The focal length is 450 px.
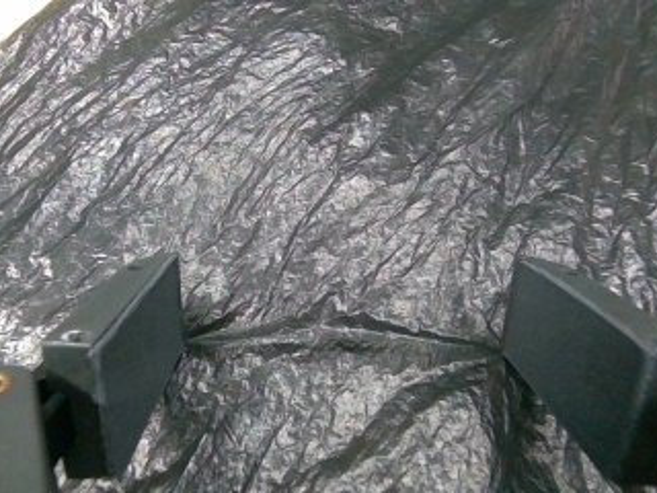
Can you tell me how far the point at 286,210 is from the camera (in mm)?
142

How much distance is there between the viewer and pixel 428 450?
107 mm

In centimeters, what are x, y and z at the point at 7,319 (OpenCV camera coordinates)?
(-8.8, 2.0, 11.6)

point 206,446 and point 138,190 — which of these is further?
point 138,190

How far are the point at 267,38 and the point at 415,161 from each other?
0.255ft

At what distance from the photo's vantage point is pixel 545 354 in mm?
84

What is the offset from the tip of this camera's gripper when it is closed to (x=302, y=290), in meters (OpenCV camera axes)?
(-0.009, 0.006, 0.018)

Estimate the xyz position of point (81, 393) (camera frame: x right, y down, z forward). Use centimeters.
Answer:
(-3.7, 2.2, 6.4)

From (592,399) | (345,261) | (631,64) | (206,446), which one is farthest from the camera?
(631,64)

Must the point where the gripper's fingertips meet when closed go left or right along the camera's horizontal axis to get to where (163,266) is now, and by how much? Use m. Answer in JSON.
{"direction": "left", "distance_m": 0.035}

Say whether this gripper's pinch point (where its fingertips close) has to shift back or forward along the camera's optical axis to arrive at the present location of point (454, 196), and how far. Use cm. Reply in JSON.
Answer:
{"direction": "forward", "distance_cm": 3.4}

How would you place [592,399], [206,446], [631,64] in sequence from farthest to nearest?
[631,64], [206,446], [592,399]

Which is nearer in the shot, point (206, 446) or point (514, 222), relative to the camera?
point (206, 446)

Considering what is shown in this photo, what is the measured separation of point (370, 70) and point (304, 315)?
0.325ft

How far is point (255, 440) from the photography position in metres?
0.112

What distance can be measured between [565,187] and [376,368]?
85 millimetres

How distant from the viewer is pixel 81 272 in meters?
0.120

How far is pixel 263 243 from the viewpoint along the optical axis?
13.7cm

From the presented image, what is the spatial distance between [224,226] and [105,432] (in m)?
0.080

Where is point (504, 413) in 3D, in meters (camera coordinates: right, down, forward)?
(0.034, 0.033, 0.090)

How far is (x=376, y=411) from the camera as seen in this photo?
0.383 feet

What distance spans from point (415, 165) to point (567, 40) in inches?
3.32

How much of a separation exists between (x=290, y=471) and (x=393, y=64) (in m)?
0.144

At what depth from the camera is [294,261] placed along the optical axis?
5.30 inches

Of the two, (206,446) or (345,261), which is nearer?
(206,446)

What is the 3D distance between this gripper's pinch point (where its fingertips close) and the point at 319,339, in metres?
0.023

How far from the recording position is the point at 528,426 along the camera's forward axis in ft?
0.291
